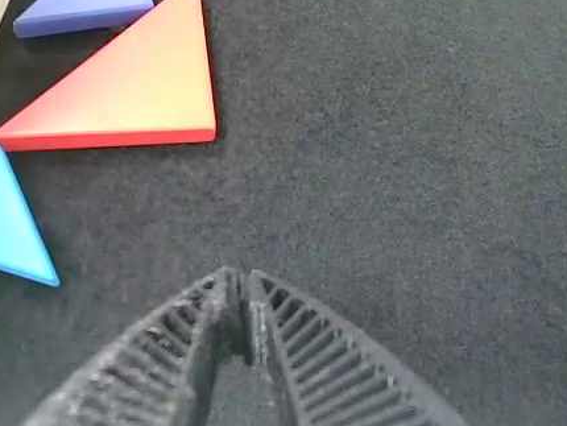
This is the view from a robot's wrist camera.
1. distance from camera to the point at (202, 228)?
18.5 cm
2. distance from camera to the point at (235, 260)?
18.1 cm
3. distance from camera to the point at (4, 61)?
19.8 cm
4. distance from camera to the point at (317, 11)?
22.3 cm
5. distance from camera to the point at (380, 360)?
9.8 cm
